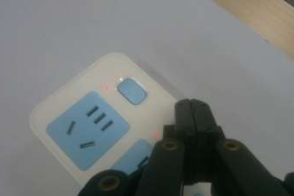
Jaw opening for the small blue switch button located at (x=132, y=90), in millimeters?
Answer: 12 millimeters
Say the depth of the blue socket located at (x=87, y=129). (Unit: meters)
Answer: 0.106 meters
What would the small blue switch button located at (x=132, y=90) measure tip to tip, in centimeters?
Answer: 1.8 centimeters
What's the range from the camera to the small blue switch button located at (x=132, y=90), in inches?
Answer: 4.6 inches
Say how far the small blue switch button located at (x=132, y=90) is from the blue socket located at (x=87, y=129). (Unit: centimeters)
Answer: 3.4 centimeters
